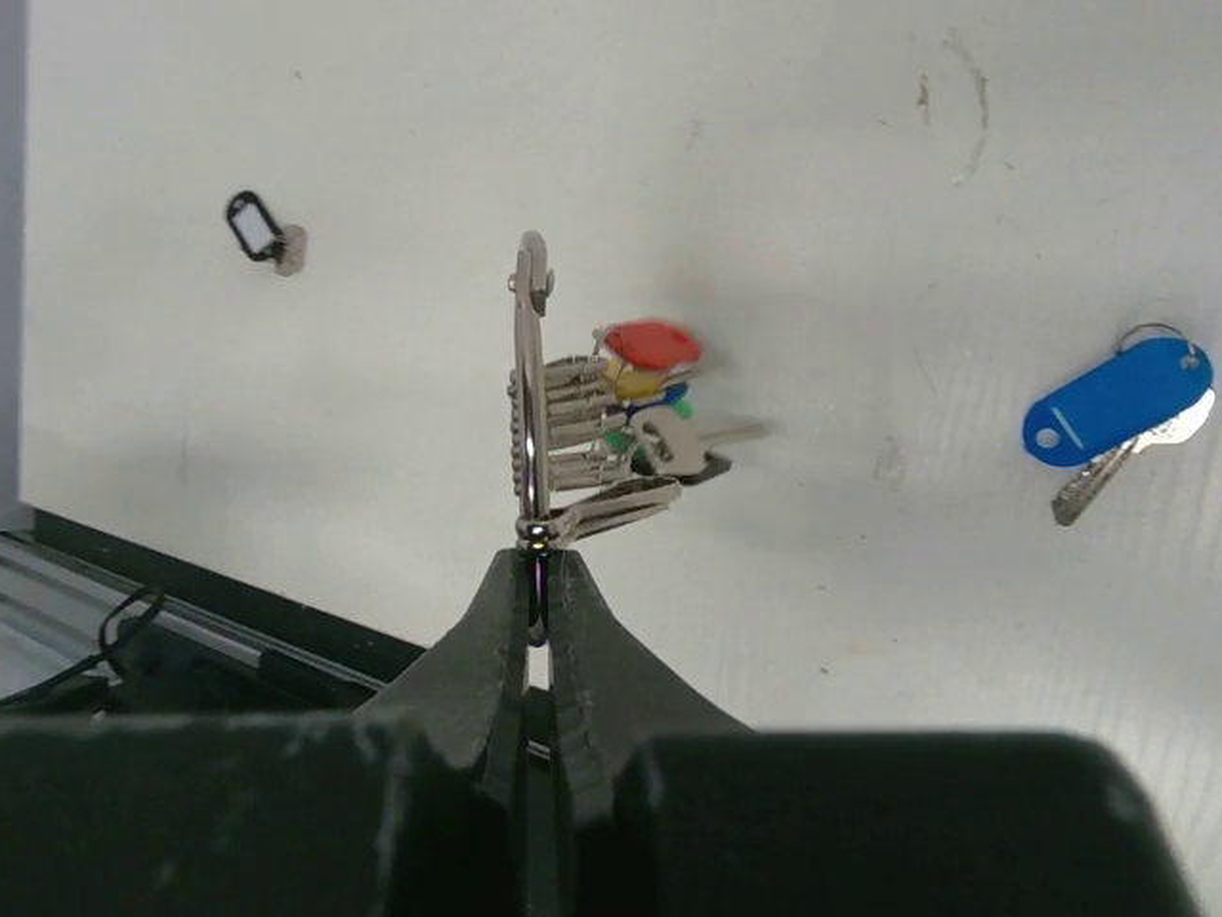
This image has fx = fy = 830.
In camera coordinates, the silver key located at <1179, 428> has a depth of 0.228 meters.
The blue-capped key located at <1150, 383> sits 0.225 meters from the camera.
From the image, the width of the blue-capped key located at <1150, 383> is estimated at 0.022 meters.
